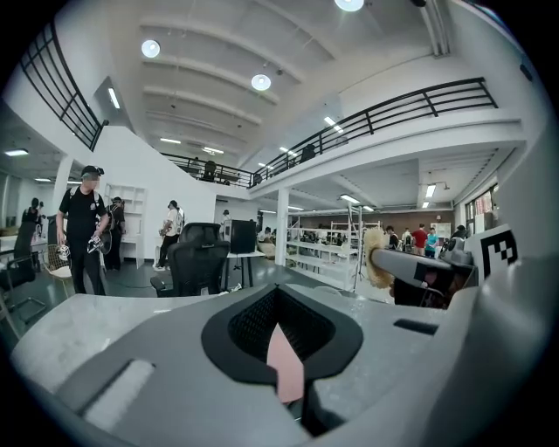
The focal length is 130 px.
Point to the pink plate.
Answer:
[286, 366]

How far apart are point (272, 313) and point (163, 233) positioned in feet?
11.371

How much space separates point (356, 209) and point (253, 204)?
4.710 m

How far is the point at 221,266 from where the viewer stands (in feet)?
3.529

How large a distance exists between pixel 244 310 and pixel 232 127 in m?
6.840

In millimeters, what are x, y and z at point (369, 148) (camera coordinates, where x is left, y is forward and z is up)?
(-1638, 1928, 1290)

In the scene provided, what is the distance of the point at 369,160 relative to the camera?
1.943 metres

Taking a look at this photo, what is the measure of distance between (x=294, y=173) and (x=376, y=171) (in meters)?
2.170

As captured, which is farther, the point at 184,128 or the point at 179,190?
the point at 184,128

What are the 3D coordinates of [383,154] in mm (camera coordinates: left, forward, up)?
(-1772, 1745, 1105)

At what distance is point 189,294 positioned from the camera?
842mm

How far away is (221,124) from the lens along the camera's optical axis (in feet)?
15.621

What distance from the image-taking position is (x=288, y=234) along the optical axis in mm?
4035

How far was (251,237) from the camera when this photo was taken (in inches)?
75.07

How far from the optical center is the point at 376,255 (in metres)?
0.156

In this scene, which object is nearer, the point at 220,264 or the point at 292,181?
the point at 220,264

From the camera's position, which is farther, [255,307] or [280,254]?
[280,254]

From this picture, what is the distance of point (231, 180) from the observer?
536.7cm
